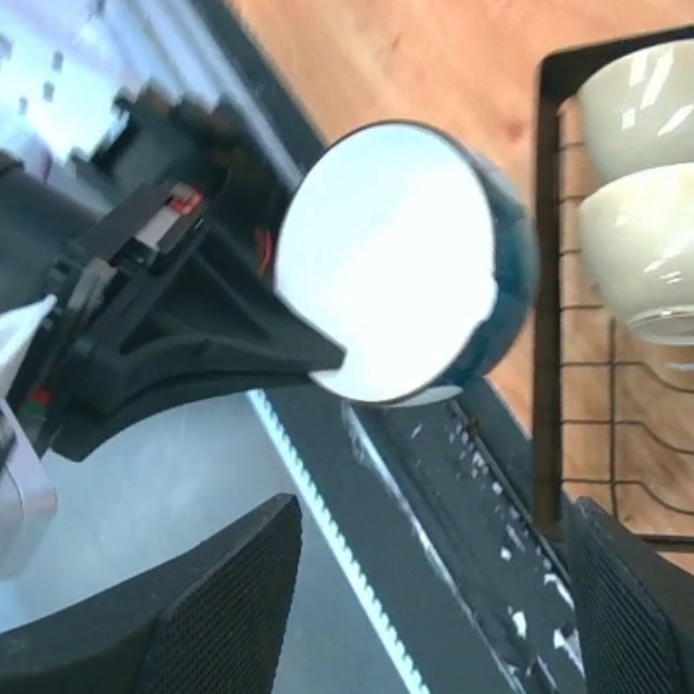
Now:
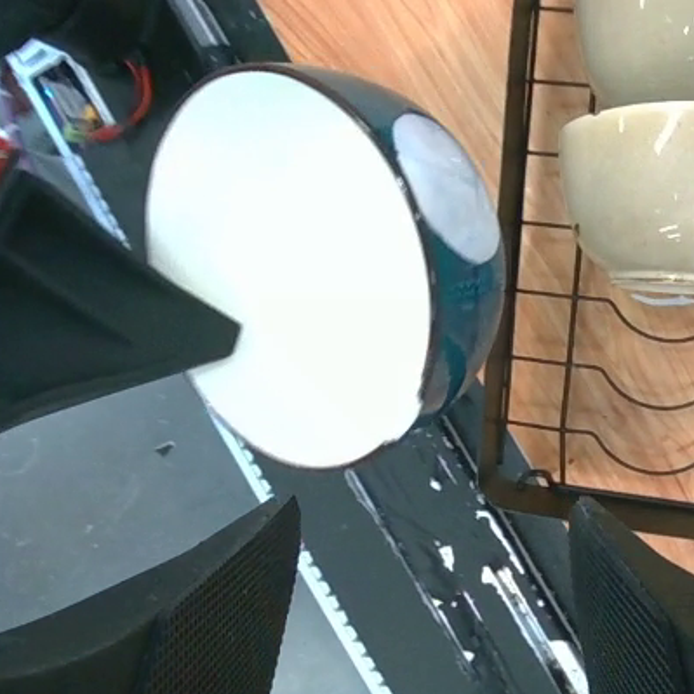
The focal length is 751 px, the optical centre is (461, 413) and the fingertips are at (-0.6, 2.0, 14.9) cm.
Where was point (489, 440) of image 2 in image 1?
[545, 499]
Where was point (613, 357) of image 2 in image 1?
[655, 420]
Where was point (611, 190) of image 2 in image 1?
[619, 247]
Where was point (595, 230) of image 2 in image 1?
[612, 285]
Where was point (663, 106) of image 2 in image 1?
[647, 173]
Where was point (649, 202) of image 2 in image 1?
[650, 252]
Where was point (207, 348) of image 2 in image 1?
[324, 360]
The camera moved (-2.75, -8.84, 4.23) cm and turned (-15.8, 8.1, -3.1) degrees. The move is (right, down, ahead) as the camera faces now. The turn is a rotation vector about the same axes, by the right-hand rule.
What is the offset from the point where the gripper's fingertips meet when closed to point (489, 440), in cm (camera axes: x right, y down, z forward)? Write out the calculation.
Same point in image 1: (545, 499)
Lens distortion: small
With the camera's turn undone = (545, 499) rotated by (15.8, -8.1, 3.1) degrees = (439, 292)
Parallax in y = 292 - 440 = -148 px
Pixels from centre = 292 - 413 = -121 px
Depth = (focal length · move down - pixels from centre · move ahead) / parallax = (751 · (-8.84) - (-121) · 4.23) / (-148) = (-6638.84 - (-511.83)) / (-148) = -6127.01 / (-148) = 41.4 cm
Right of the camera = (x - centre x) · depth / focal length = (489 - 461) · 41.4 / 751 = 1.5 cm
Down from the camera = (y - centre y) · depth / focal length = (440 - 413) · 41.4 / 751 = 1.5 cm
Offset = (right, down, depth) - fingertips = (1.5, 1.5, 41.4) - (-0.6, 2.0, 14.9) = (2.1, -0.5, 26.5) cm
Between the fingers? no
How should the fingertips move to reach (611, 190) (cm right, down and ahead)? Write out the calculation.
Same point in image 1: (619, 247)
Lens distortion: small
With the camera's turn undone = (619, 247) rotated by (15.8, -8.1, 3.1) degrees = (536, 23)
Parallax in y = 23 - 190 = -167 px
Pixels from centre = 23 - 413 = -390 px
Depth = (focal length · move down - pixels from centre · move ahead) / parallax = (751 · (-8.84) - (-390) · 4.23) / (-167) = (-6638.84 - (-1649.7)) / (-167) = -4989.14 / (-167) = 29.9 cm
Right of the camera = (x - centre x) · depth / focal length = (611 - 461) · 29.9 / 751 = 6.0 cm
Down from the camera = (y - centre y) · depth / focal length = (190 - 413) · 29.9 / 751 = -8.9 cm
Offset = (right, down, depth) - fingertips = (6.0, -8.9, 29.9) - (-0.6, 2.0, 14.9) = (6.6, -10.9, 15.0) cm
Between the fingers? no
